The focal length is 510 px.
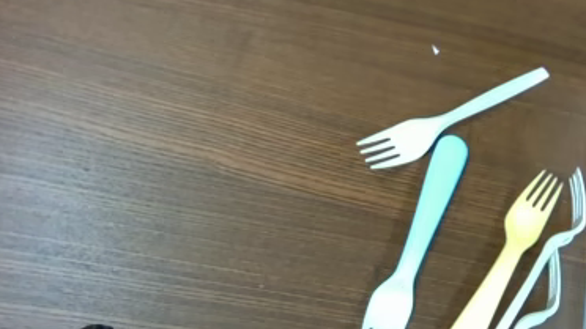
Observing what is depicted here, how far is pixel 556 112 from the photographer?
0.347m

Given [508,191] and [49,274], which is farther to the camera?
[508,191]

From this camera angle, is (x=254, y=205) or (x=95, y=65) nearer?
(x=254, y=205)

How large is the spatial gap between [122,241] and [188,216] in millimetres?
38

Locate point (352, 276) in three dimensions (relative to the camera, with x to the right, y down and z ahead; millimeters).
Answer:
(36, 67, 305)

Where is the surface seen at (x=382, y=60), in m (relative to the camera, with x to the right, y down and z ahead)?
(0.063, -0.073, 0.353)

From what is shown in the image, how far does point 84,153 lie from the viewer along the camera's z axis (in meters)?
0.323

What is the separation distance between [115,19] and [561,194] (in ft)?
1.048

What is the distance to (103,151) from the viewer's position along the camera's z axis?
12.74 inches

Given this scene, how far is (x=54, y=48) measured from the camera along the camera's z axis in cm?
34.5

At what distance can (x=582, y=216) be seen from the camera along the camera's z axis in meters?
0.322

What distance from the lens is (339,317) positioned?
297mm

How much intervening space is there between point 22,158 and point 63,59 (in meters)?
0.068

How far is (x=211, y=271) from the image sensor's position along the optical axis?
0.303 metres

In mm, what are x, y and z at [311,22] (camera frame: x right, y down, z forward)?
(14, -99, 360)

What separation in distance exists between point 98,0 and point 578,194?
1.142 feet

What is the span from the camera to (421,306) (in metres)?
0.301

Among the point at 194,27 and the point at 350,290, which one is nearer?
the point at 350,290

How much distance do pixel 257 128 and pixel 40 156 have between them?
4.98 inches

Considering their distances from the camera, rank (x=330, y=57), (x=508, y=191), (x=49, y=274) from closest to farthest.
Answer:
(x=49, y=274) → (x=508, y=191) → (x=330, y=57)

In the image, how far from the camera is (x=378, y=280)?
1.000ft

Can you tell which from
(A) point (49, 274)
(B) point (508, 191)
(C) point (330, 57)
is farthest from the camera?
(C) point (330, 57)

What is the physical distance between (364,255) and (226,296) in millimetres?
84
